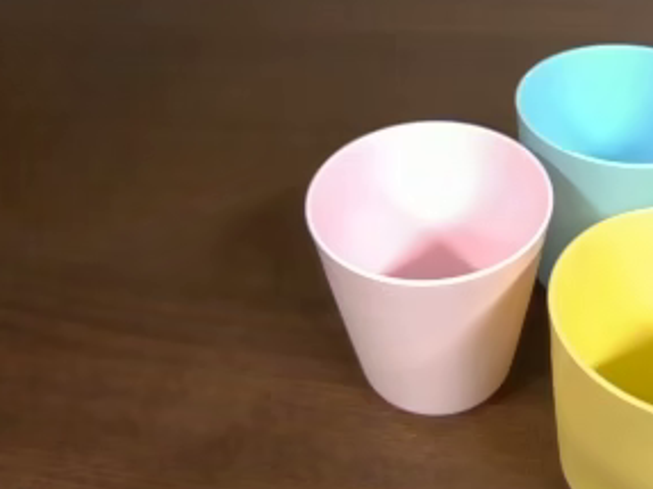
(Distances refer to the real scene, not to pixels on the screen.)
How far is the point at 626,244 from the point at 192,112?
0.970ft

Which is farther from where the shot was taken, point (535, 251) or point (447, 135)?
point (447, 135)

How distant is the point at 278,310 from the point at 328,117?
14.6cm

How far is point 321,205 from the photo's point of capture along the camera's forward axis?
0.234 metres

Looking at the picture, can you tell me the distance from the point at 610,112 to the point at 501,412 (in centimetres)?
12.7

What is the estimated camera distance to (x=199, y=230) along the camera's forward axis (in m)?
0.362

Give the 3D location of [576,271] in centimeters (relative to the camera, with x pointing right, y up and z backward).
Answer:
(7.1, -0.8, -20.3)

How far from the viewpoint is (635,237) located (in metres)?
0.206

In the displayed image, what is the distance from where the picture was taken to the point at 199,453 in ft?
0.886

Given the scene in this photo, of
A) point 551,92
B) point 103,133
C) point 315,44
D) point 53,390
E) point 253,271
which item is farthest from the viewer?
point 315,44

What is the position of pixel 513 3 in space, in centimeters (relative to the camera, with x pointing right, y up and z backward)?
(12.7, 16.3, -49.4)

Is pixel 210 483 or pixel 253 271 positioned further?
pixel 253 271

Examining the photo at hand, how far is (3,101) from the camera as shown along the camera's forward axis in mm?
481

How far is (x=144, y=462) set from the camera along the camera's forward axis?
10.66 inches

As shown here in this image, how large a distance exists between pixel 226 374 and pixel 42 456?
0.233 feet

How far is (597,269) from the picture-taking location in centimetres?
20.8

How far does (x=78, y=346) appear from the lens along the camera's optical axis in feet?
1.043

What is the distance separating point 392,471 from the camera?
0.824ft

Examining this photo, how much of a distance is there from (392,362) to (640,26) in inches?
12.83

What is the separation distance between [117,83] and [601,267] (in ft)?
1.177

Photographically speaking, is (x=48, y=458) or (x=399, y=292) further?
(x=48, y=458)

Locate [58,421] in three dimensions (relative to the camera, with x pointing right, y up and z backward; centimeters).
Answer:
(-10.0, -6.7, -29.1)

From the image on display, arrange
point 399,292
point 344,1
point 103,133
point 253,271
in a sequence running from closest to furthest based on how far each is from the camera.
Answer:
point 399,292, point 253,271, point 103,133, point 344,1
